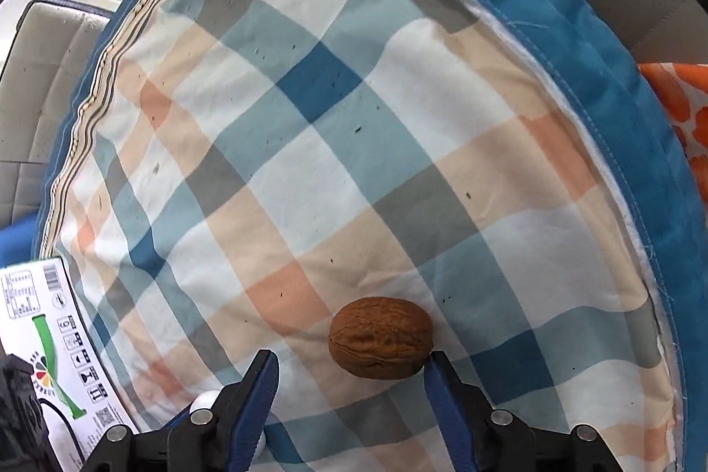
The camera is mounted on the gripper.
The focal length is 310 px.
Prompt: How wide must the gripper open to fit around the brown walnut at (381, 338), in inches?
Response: 1.8 in wide.

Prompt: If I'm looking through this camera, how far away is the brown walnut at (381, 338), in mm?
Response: I'd estimate 120 mm.

